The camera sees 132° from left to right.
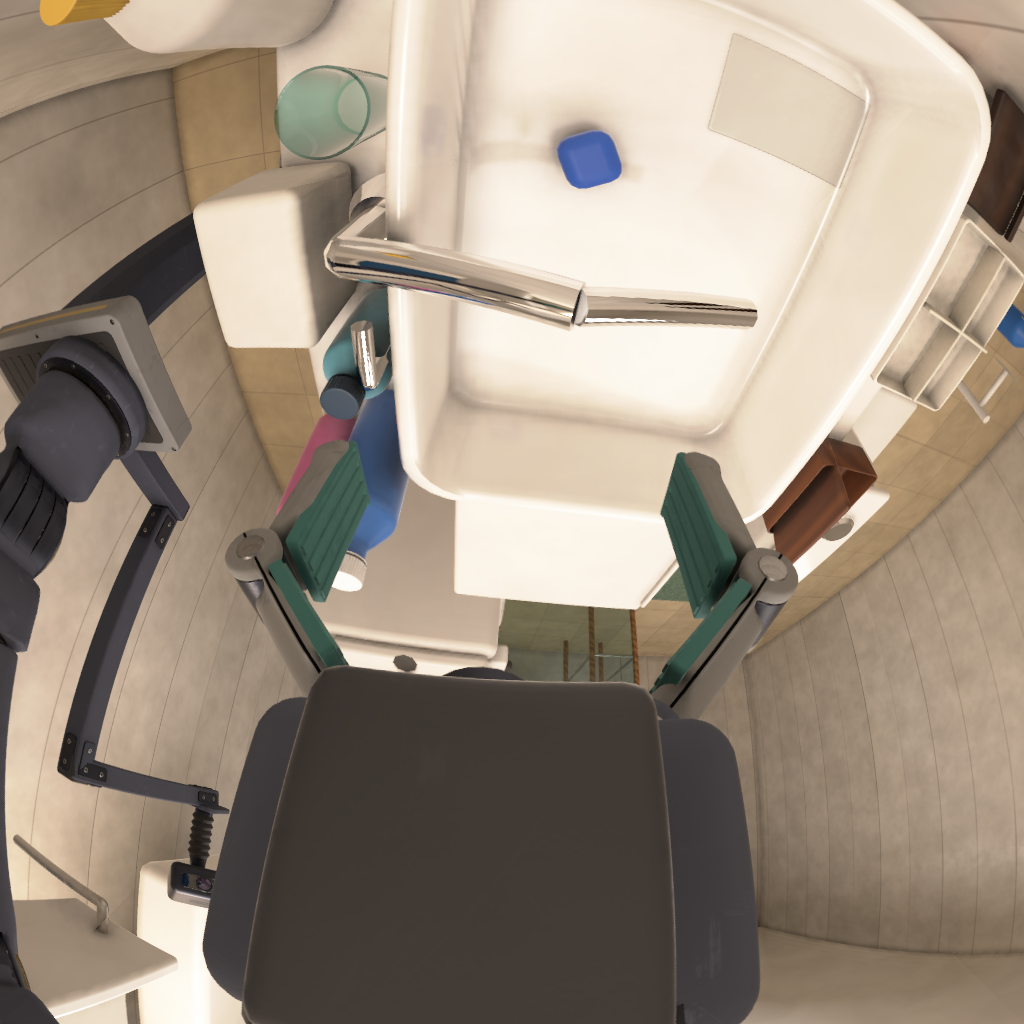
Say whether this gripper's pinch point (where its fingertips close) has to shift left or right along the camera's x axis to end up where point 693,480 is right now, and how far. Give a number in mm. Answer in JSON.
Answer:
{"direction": "right", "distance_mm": 49}

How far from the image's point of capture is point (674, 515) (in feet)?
0.415

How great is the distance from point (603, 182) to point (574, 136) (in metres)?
0.040

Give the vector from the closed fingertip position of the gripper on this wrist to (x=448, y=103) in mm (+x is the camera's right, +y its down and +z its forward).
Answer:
(-40, -240, 55)

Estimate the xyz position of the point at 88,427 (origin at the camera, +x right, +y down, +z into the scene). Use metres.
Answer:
(-0.329, -0.066, 0.231)

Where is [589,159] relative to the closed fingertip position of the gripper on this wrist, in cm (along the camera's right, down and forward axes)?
(5.2, -22.7, 9.7)

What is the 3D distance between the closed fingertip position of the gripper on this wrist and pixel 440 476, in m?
0.276

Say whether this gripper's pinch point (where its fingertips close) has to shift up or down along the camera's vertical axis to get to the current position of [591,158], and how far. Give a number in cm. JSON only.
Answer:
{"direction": "up", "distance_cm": 22.8}

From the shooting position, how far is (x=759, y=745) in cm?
311.7

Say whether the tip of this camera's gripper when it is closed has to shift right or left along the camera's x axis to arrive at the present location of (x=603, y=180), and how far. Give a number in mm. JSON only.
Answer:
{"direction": "right", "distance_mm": 63}

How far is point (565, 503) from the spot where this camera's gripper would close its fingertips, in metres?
0.279

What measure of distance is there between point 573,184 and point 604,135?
44 millimetres

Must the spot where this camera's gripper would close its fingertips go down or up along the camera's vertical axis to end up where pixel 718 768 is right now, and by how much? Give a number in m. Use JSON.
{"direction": "down", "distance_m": 0.045}

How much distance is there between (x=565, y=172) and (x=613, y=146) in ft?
0.130

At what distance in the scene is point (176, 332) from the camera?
102.4 centimetres

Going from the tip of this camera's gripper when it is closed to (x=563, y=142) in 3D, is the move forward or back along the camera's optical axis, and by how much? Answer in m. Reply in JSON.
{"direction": "forward", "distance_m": 0.094}

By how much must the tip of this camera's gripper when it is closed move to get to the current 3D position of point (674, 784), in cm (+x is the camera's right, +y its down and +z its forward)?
(1.9, 4.5, -9.0)

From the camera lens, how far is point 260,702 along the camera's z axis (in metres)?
1.843

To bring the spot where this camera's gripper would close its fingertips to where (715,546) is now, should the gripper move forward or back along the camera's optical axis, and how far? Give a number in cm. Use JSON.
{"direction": "back", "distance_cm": 3.7}

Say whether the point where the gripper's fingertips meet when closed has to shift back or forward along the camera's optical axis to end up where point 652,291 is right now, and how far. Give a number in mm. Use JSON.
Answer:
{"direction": "forward", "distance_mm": 62}
